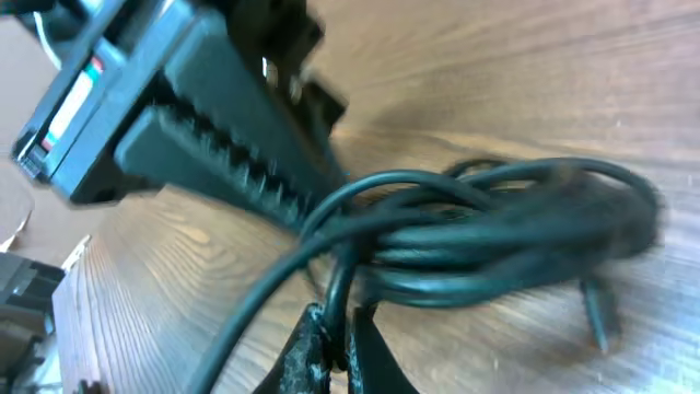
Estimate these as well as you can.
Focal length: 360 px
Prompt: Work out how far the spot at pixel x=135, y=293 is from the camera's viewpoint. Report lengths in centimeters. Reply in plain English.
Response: From where the picture was taken, the spot at pixel x=135, y=293 is about 47 cm away.

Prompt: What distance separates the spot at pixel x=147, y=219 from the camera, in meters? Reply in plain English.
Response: The distance from the camera to the spot at pixel x=147, y=219 is 0.57 m.

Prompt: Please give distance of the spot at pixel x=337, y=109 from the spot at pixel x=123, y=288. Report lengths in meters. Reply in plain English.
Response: From the spot at pixel x=337, y=109 to the spot at pixel x=123, y=288 it is 0.47 m.

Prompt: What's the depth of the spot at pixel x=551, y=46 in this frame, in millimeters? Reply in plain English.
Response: The camera sees the spot at pixel x=551, y=46 at a depth of 247 mm.

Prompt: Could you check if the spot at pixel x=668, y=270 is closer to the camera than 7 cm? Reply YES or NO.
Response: NO

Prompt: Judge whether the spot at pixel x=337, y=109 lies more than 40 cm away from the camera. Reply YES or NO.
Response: NO

